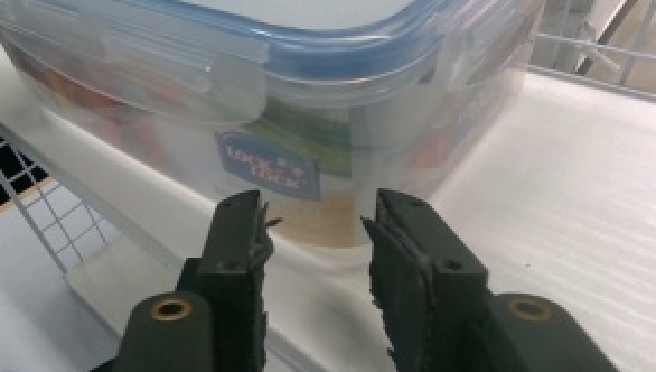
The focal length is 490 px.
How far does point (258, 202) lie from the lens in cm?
9.9

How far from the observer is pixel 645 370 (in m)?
0.115

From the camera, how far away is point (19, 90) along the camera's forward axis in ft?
0.735

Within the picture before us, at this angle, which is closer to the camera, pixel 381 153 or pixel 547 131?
pixel 381 153

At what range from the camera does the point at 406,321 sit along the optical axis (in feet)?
0.270

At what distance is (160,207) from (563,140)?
13.7cm

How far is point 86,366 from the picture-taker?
1.088 ft

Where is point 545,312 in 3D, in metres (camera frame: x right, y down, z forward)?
(0.030, 0.018, 0.071)

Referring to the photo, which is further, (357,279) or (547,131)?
(547,131)

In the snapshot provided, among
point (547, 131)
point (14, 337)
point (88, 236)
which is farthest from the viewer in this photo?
point (88, 236)

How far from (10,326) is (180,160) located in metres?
0.320

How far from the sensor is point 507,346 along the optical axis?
6.5 centimetres

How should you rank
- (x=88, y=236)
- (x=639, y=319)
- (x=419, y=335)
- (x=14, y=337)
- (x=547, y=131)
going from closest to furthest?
(x=419, y=335) < (x=639, y=319) < (x=547, y=131) < (x=14, y=337) < (x=88, y=236)

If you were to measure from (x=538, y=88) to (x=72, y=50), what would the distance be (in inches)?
6.51

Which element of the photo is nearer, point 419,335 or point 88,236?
point 419,335

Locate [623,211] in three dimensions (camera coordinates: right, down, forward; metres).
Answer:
(0.085, 0.008, 0.149)

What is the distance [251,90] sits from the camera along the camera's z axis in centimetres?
10.0

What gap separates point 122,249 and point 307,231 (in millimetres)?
314

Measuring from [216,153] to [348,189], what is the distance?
46 millimetres

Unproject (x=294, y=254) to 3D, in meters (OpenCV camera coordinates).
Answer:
(-0.010, 0.019, 0.136)

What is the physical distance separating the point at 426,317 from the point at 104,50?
0.351ft

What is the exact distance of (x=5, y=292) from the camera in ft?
1.267

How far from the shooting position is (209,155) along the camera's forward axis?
0.447ft
